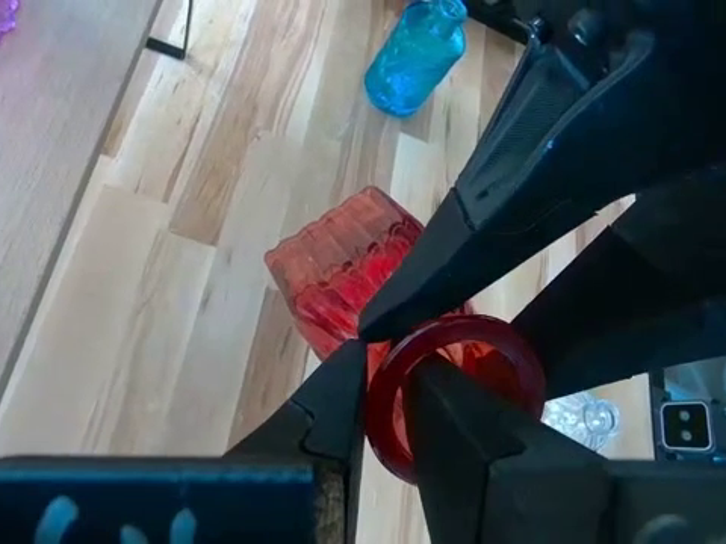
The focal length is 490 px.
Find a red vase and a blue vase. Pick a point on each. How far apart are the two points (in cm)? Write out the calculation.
Red vase: pixel (333, 263), depth ≈ 12.8 cm
Blue vase: pixel (424, 47), depth ≈ 41.5 cm
Gap across the image ≈ 20.4 cm
Depth gap = 41.5 - 12.8 = 28.7 cm
Total distance = √(gap across the image² + depth gap²) = √(20.4² + 28.7²) = 35.2 cm
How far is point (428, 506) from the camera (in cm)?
8.7
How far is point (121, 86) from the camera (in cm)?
23.1
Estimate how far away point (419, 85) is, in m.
0.447
